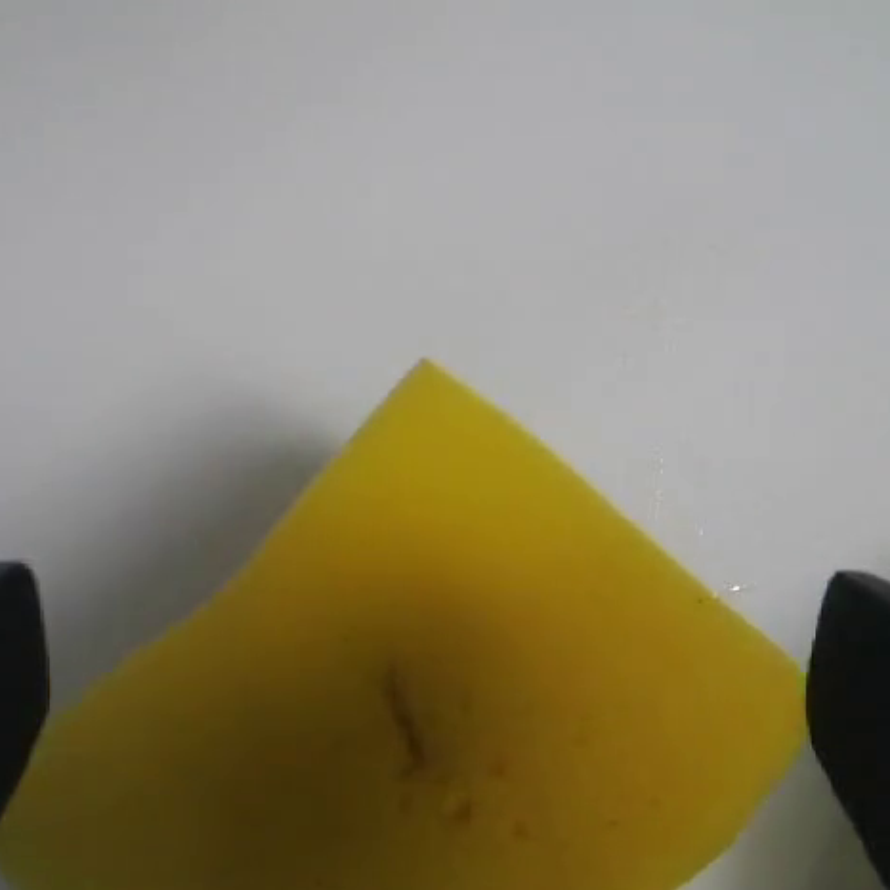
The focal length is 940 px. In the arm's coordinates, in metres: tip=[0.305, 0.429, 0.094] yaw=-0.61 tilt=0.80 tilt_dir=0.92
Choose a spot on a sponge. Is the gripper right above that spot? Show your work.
Sponge: pixel (438, 631)
Going straight down, the gripper lands at: (408, 726)
Error right in the picture ≈ 0.005 m
Error up in the picture ≈ 0.016 m
Picture right, in the arm's axes = (cos(yaw), sin(yaw)) = (cos(-0.61), sin(-0.61)) = (0.820, -0.573)
Picture up, in the arm's axes = (-sin(yaw), cos(yaw)) = (0.573, 0.820)
Move = error right × picture right + error up × picture up = 0.005 × (0.820, -0.573) + 0.016 × (0.573, 0.820) = (0.013, 0.010) m
Goal = tip + move = (0.305, 0.429) + (0.013, 0.010) = (0.318, 0.439) m
Length of the move = √(0.013² + 0.010²) = 0.016 m
Lined up (within 0.02 m)? 0.016 < 0.02, so yes
